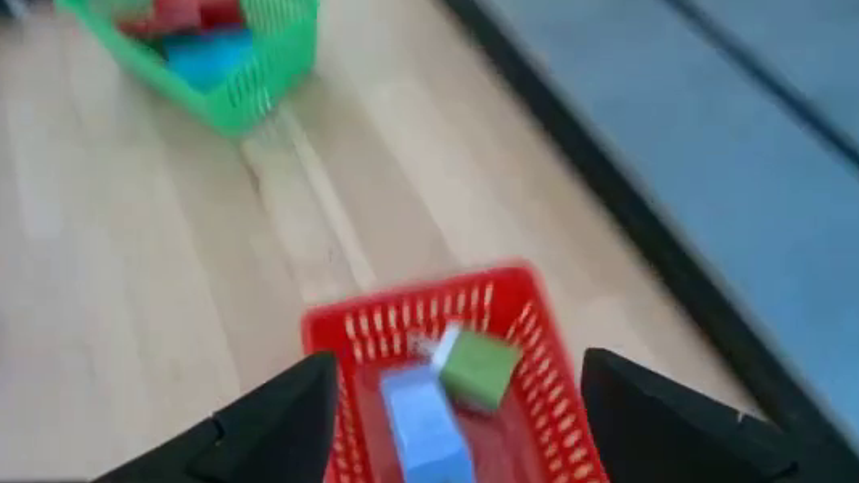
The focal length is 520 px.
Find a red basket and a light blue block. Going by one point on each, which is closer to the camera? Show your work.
Red basket: at (536, 456), depth ≈ 26.4 cm
Light blue block: at (436, 461), depth ≈ 20.4 cm
Comparison: 20.4 < 26.4
Closer: light blue block
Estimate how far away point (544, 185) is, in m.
0.34
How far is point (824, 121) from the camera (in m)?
1.46
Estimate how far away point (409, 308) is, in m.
0.26
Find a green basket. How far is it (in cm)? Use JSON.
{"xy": [232, 107], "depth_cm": 34.0}
